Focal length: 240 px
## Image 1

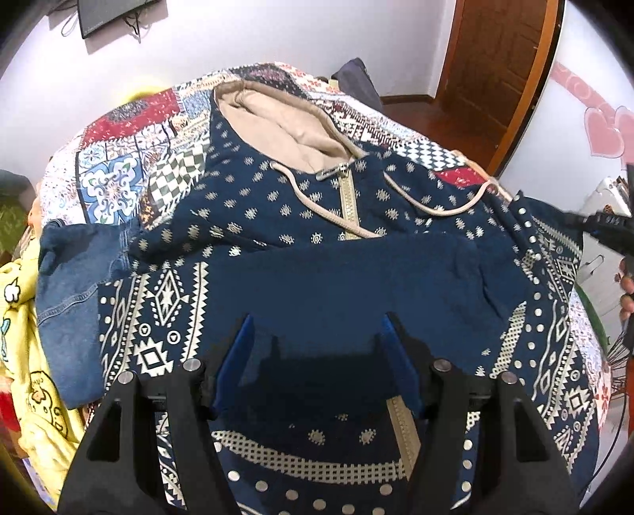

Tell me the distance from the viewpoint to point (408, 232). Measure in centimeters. 20.6
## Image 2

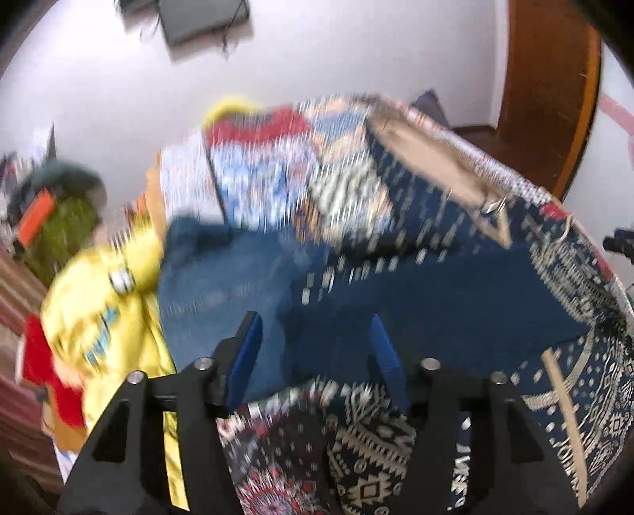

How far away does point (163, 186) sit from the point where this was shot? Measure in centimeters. 35.5
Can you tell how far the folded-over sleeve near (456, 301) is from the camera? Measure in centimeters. 21.5
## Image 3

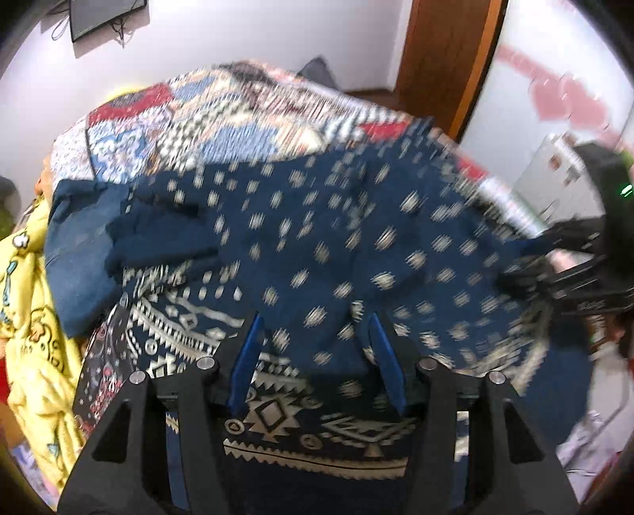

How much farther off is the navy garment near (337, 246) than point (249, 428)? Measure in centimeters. 5.7
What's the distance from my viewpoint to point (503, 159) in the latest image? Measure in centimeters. 88.7
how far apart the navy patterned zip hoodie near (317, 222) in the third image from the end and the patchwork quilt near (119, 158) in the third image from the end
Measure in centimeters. 39.2
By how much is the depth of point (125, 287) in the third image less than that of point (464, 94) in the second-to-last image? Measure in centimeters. 109.5
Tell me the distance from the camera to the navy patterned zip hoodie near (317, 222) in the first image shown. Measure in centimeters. 20.5
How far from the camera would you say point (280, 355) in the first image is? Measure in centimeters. 15.6
